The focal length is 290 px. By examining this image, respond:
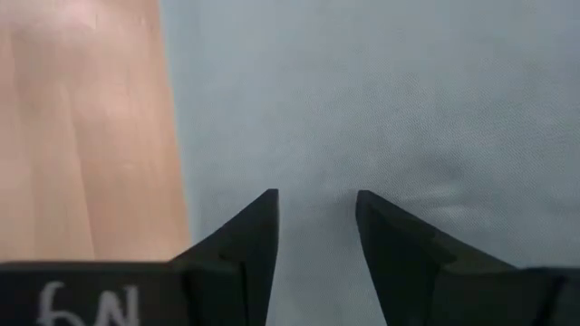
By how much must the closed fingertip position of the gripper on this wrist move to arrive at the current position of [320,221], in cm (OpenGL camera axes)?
(0.1, -0.5, -1.2)

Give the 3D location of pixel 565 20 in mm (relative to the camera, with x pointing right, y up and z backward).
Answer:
(89, 47, -95)

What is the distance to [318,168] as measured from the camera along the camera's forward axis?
0.400 feet

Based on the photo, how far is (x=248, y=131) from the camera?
13.3cm

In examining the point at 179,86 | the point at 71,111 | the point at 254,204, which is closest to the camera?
the point at 254,204

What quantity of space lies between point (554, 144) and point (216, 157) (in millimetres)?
129

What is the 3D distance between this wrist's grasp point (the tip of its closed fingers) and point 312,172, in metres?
0.020

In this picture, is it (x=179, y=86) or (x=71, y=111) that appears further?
(x=71, y=111)

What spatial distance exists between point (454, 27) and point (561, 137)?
5.1cm

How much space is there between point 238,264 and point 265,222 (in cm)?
2.4

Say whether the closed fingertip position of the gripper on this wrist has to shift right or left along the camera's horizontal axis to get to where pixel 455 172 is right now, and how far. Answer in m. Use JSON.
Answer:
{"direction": "right", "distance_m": 0.048}

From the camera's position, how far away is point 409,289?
0.234ft

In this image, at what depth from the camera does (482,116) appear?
10.2cm

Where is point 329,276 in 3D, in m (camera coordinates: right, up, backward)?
(0.015, -0.046, -0.120)

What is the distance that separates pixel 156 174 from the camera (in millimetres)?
151

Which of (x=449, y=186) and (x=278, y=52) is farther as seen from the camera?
(x=278, y=52)

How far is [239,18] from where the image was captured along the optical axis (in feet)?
0.444

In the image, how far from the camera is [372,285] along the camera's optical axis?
114 millimetres

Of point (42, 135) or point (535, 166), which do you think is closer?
point (535, 166)

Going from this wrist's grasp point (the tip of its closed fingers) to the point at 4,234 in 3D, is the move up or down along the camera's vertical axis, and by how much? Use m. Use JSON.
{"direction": "down", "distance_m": 0.029}

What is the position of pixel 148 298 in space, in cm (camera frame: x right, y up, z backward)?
(-1.7, -1.6, -3.5)

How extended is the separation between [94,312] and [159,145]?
0.126 metres

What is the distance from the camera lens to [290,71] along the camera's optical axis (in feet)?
0.415

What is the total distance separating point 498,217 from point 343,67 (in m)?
0.079

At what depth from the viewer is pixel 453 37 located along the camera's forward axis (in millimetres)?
105

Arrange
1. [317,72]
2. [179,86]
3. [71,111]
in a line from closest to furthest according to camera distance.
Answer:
[317,72]
[179,86]
[71,111]

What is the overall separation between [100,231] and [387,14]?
0.594ft
